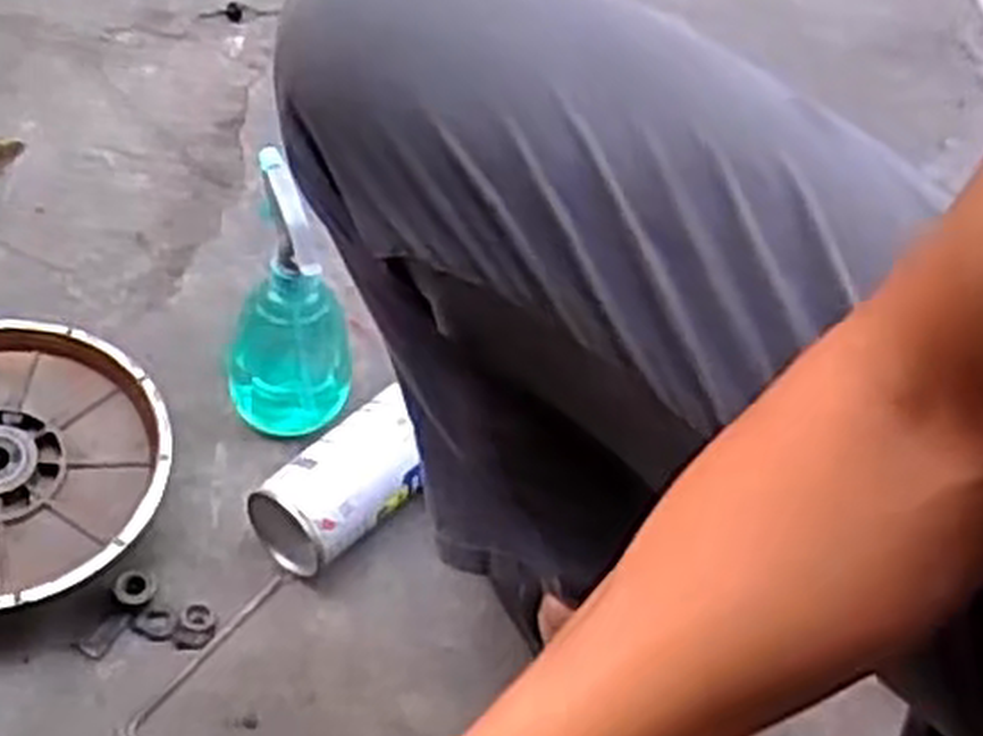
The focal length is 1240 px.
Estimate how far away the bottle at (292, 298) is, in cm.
84.9
